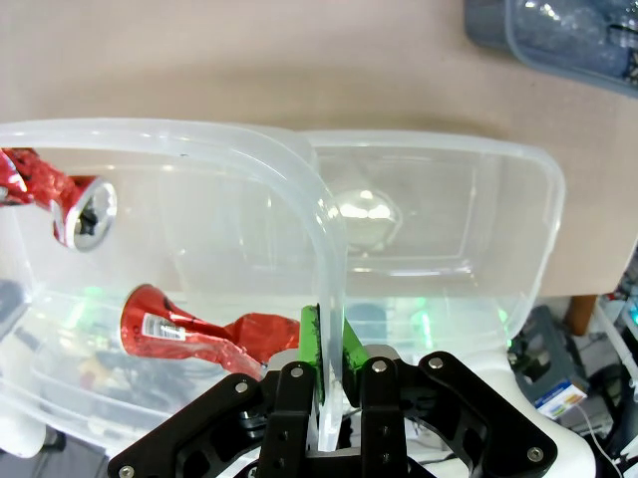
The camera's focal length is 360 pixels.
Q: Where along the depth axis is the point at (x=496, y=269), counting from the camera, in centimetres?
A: 39.9
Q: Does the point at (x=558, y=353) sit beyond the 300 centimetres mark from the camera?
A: Nope.
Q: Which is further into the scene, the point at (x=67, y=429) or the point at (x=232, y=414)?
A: point at (x=67, y=429)
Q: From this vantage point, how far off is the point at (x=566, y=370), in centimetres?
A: 124.4
